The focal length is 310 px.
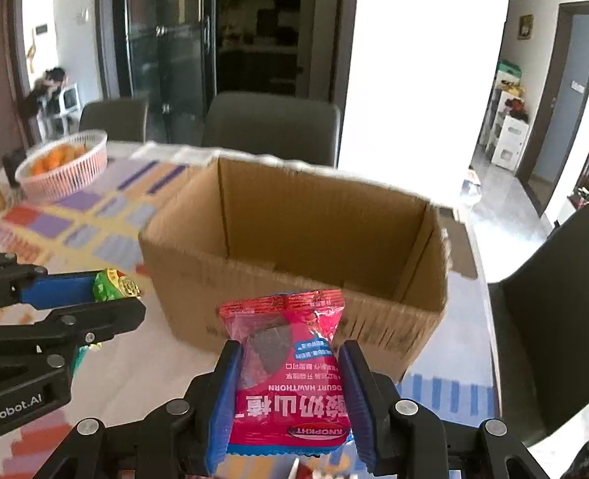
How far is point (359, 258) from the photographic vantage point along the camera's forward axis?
345 mm

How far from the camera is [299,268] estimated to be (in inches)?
15.09

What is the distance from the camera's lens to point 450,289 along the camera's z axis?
15.57 inches

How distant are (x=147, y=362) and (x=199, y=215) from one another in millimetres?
168

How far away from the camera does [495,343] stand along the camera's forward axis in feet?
1.054

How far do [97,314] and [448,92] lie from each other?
53.49 inches

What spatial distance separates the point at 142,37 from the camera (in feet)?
4.659

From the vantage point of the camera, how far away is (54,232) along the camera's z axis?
45.0cm

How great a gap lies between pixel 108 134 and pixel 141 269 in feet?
2.257

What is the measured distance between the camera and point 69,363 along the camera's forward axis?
3.02 inches

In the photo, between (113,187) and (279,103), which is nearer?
(113,187)

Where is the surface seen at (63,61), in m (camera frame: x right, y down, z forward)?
(-1.589, -1.292, 1.454)

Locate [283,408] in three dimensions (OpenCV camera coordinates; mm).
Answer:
(-3, 55, 91)

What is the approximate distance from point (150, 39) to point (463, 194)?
2.091 meters

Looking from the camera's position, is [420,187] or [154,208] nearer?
[154,208]

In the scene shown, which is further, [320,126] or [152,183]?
[320,126]

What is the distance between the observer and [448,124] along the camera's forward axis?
1.149 metres

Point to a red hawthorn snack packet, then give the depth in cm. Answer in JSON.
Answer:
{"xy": [289, 372], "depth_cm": 10.1}
